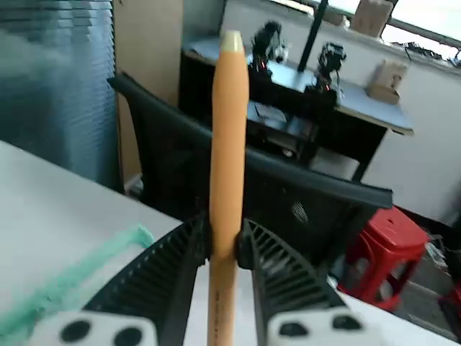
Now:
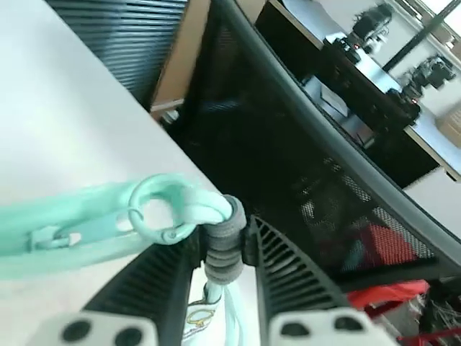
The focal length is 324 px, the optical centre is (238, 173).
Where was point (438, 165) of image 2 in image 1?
[385, 127]
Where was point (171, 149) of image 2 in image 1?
[143, 209]
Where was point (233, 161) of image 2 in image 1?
[198, 198]
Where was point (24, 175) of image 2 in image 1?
[39, 271]
